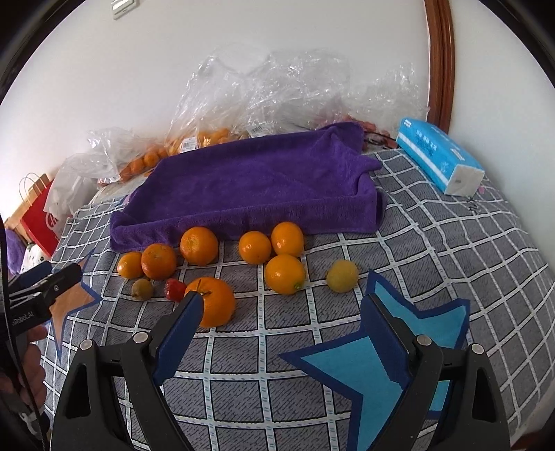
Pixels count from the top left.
From the viewpoint of this shot, is the surface at (418, 125) under 20 cm away?
(a) No
(b) Yes
(a)

What's the depth of the surface at (225, 344) in this frame?
(a) 9.6 cm
(b) 14.9 cm
(b)

I want to know how far the surface at (393, 296) is from the camera.
(a) 16.1 cm
(b) 35.1 cm
(a)

So how far away from us is the surface at (170, 342) in this picture?
(a) 3.7 cm
(b) 6.7 cm
(b)

From the camera, how far is the surface at (198, 66)?
(a) 30.3 cm
(b) 15.3 cm
(a)

how far apart the surface at (225, 344) and the surface at (393, 296)
(a) 14.4 cm
(b) 7.6 cm
(a)

What's the camera's distance to the surface at (104, 180)?
(a) 26.9 cm
(b) 18.8 cm
(c) 38.4 cm
(c)

